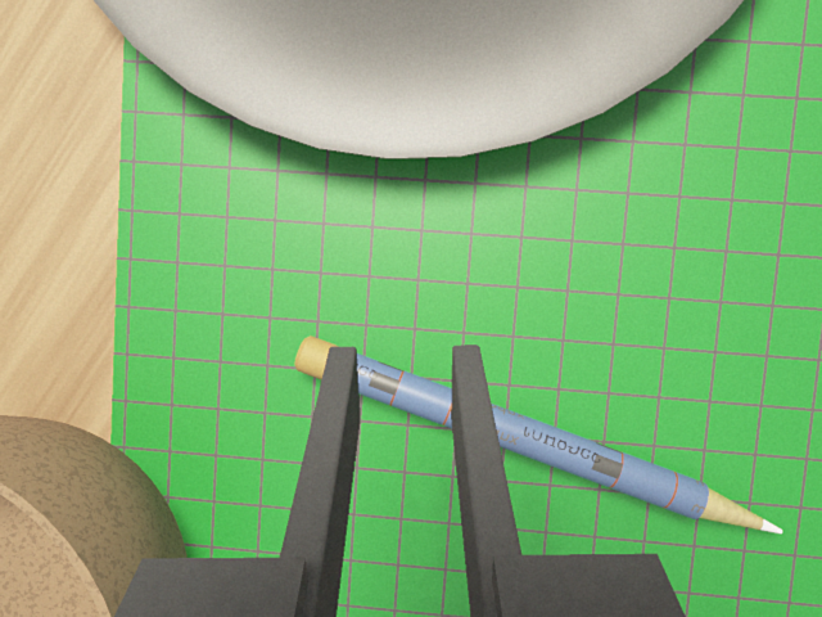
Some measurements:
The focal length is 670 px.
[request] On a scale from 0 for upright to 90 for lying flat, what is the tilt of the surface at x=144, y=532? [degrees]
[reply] 7 deg.
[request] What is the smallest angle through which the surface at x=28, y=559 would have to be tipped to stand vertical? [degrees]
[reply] 90 deg.
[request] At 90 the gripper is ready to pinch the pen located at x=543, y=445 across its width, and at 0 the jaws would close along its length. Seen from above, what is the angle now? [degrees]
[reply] 21 deg.
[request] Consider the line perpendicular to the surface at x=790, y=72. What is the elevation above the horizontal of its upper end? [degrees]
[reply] 90 deg.
